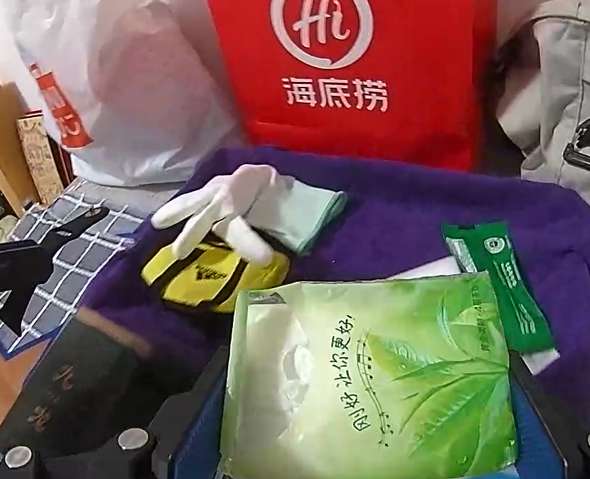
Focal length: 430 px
> Camera distance of the green tissue pack at (371, 384)? (in centimetres) Number only.
9.3
> What is the distance between the camera and the red paper bag at (353, 12)? (in centimetres) Number only.
27.4
> What's the length of the vector from the green tissue pack at (371, 384) to the red paper bag at (353, 12)? (in centimetres) Number only.
27.0
> Work out how far pixel (289, 261) is from the camera's viewpoint. (in centimetres) Number only.
33.0
